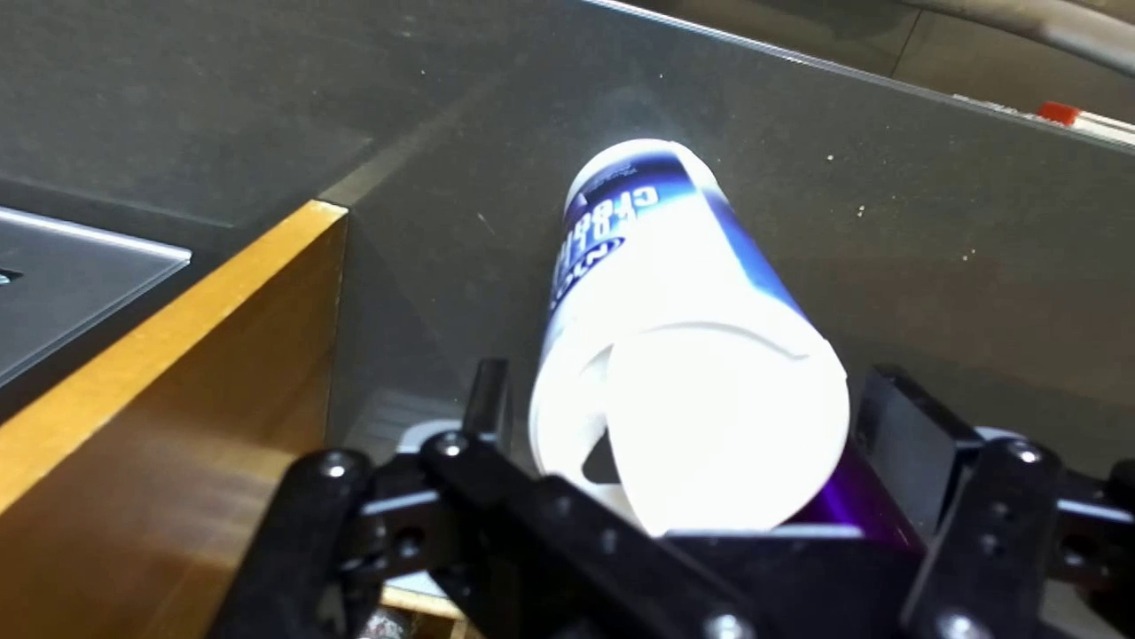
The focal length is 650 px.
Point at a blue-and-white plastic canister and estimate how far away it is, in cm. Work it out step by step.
Pixel: (692, 365)
Endpoints: (549, 318), (843, 369)
Span in pixels = sqrt((843 - 549)**2 + (369 - 318)**2) = 298 px
True span ~ 7.2 cm
Depth = focal length * true span / span in pixels = 650 * 7.2 / 298 = 15.7 cm
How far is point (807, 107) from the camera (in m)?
0.293
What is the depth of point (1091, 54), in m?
0.354
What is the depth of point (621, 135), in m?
0.305
